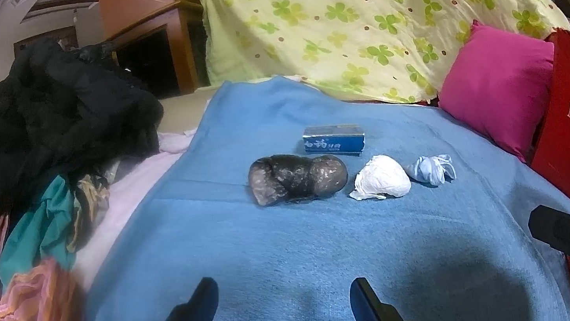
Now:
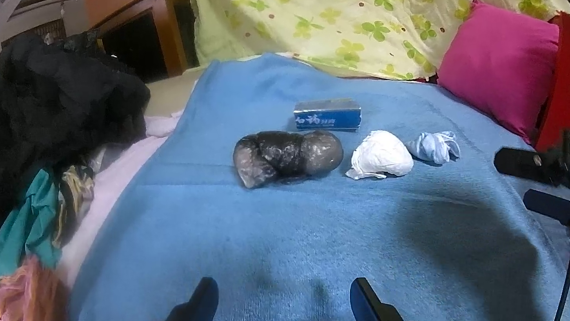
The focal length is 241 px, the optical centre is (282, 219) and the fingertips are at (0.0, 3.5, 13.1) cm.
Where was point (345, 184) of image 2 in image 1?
[349, 204]
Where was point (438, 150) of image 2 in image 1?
[434, 173]
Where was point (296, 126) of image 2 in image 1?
[305, 149]
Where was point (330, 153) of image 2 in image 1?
[336, 176]
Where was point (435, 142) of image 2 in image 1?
[432, 165]
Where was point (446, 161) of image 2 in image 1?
[441, 183]
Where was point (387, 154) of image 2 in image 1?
[387, 177]
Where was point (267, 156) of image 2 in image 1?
[279, 178]
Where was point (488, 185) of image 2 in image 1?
[481, 204]
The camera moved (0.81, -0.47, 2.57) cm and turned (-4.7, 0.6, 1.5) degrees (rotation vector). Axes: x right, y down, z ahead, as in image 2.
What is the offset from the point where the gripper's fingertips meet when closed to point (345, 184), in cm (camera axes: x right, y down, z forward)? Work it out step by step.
Match in image 1: (349, 204)
Lens distortion: small
Corrected for the turn = (349, 204) rotated by (4.7, -0.6, -1.5) degrees = (346, 182)
Shift in y = 182 − 184 = -2 px, too small to triangulate
Depth by eye ≈ 24.8 cm
Right of the camera ≈ 6.6 cm
Down from the camera ≈ -3.7 cm
Offset = (right, down, depth) − fingertips = (6.6, -3.7, 24.8) − (0.0, 3.5, 13.1) = (6.6, -7.2, 11.7) cm
Would the fingertips close on that exact spot? no
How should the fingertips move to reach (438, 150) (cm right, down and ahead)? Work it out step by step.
Match in image 1: (434, 173)
Lens distortion: too large to triangulate
Depth by eye ≈ 23.1 cm
Right of the camera ≈ 18.3 cm
Down from the camera ≈ -8.1 cm
Offset = (right, down, depth) − fingertips = (18.3, -8.1, 23.1) − (0.0, 3.5, 13.1) = (18.3, -11.6, 10.0) cm
Would the fingertips close on that exact spot? no
